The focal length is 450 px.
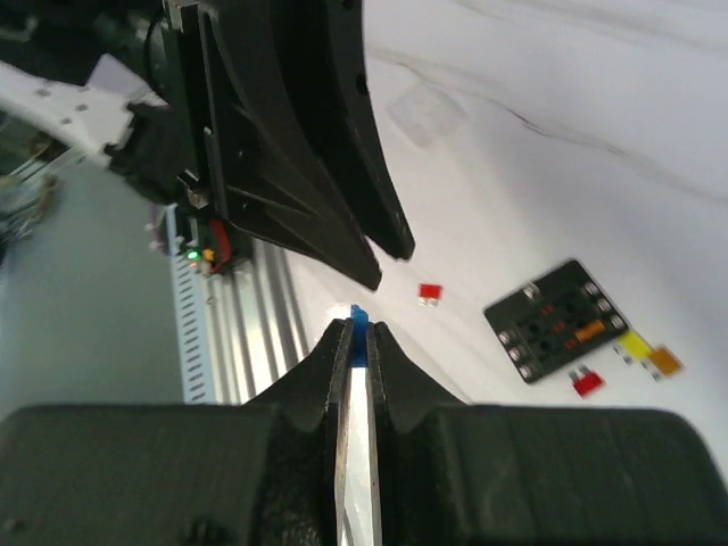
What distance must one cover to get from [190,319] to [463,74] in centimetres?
41.1

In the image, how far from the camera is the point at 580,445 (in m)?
0.03

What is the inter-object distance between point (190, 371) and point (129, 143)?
24.6 cm

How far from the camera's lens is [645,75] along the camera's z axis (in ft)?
1.27

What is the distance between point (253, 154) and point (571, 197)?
11.40 inches

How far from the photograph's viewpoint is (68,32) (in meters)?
0.21

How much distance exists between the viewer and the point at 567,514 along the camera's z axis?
0.096 ft

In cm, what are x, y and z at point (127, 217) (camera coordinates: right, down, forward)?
(-35.1, -8.5, 65.0)

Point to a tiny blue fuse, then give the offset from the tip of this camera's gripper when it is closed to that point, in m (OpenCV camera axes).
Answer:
(358, 319), offset (0.003, -0.004, -0.006)

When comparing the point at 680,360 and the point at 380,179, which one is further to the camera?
the point at 680,360

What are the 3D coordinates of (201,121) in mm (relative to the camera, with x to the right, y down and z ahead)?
(-68, -64, 183)

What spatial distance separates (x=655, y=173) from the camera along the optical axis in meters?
0.35

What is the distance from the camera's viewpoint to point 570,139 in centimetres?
39.6

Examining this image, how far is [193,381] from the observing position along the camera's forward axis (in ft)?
1.61

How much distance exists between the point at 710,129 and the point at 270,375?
439 millimetres

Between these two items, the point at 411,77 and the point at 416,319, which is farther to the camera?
the point at 411,77

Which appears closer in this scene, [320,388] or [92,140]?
[320,388]

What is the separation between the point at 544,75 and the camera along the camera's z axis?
431 millimetres
